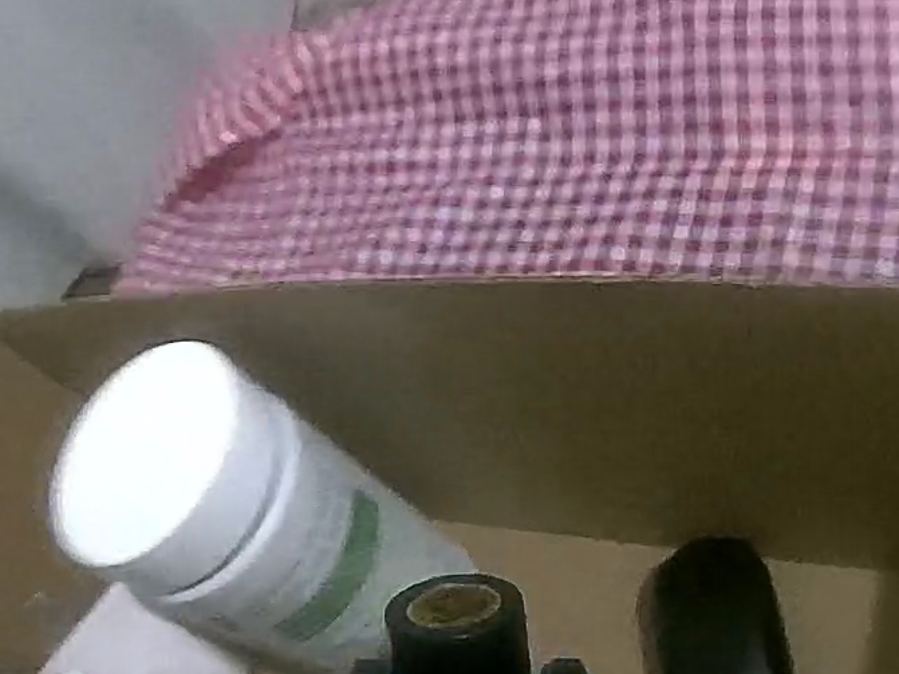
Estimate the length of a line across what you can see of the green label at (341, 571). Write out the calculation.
Physical span ≈ 3.4 cm
Edge pixels: (300, 641), (378, 509)
Span in pixels = √((378 - 300)² + (641 - 509)²) = 153 px
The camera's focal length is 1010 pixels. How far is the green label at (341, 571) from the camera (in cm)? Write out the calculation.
Depth = focal length × physical span / span in pixels = 1010 × 3.4 / 153 = 22.4 cm
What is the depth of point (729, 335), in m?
0.15
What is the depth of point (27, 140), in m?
1.08
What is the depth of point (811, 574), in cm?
21.7
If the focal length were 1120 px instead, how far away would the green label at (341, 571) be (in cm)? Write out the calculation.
Depth = focal length × physical span / span in pixels = 1120 × 3.4 / 153 = 24.9 cm
